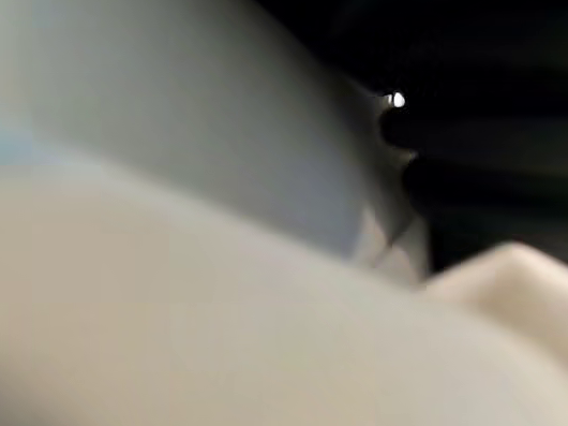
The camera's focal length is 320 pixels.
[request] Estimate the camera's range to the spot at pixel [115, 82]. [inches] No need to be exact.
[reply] About 4 inches
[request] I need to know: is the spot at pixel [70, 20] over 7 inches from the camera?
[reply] No
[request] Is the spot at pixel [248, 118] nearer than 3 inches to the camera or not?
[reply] No
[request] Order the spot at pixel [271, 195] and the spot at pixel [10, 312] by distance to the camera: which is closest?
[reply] The spot at pixel [10, 312]
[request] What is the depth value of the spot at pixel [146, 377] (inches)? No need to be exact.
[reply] About 3 inches
